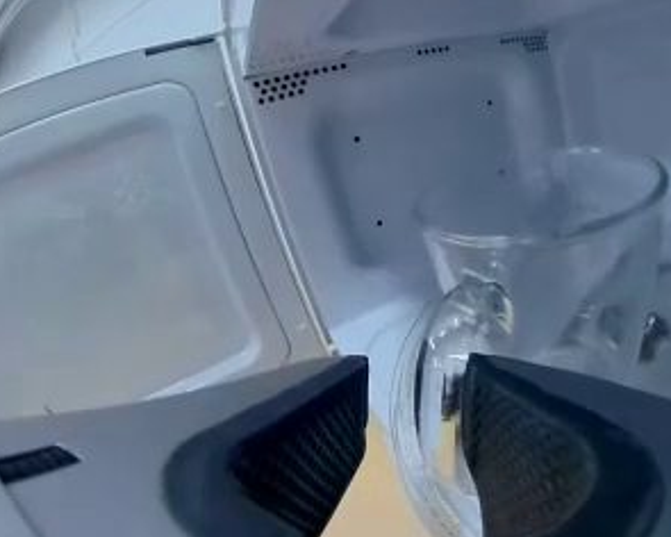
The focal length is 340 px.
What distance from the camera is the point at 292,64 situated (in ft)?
0.586

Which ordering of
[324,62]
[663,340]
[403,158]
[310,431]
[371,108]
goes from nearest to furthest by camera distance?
[310,431]
[663,340]
[324,62]
[371,108]
[403,158]

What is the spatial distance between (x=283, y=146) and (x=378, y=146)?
0.073m

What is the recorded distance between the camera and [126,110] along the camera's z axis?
0.167m

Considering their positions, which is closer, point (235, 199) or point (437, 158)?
point (235, 199)

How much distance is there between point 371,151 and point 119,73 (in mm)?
167

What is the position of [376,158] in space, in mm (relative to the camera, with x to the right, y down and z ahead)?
(28, -79, 239)

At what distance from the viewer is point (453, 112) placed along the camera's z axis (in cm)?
23.9

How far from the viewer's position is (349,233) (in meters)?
0.243

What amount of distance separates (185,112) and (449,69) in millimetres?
184

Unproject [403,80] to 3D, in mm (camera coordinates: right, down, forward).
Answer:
(44, -130, 212)

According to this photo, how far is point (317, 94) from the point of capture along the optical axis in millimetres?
196

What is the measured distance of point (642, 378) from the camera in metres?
0.117

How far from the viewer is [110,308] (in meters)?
0.201

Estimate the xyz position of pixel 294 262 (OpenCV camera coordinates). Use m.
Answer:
(-0.027, -0.003, 0.235)

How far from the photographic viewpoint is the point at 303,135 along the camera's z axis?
8.04 inches

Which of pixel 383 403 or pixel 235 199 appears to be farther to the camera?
pixel 235 199

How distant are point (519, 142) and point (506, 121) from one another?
2.5cm

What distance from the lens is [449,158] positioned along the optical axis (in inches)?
10.11

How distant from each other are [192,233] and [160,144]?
5.4 cm

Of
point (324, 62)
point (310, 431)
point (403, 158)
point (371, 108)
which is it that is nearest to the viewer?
point (310, 431)

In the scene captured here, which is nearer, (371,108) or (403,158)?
(371,108)

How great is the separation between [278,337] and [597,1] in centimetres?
33.5
